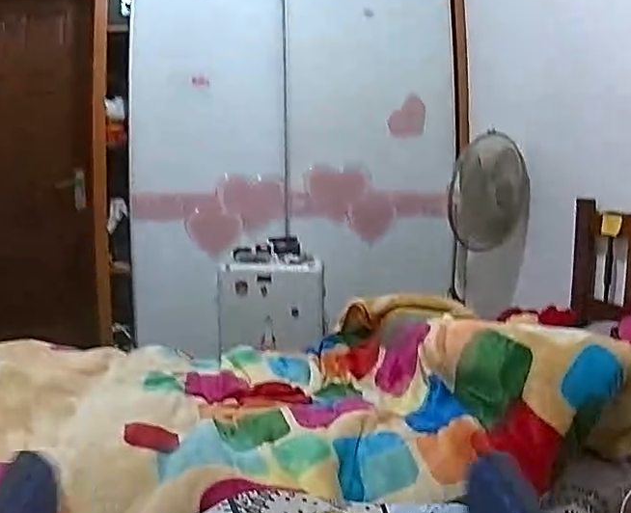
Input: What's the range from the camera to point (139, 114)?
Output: approximately 7.1 ft
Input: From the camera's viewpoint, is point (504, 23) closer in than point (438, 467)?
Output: no
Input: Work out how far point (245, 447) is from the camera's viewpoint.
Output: approximately 2.7 ft
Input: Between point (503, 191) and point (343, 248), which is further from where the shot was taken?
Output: point (343, 248)
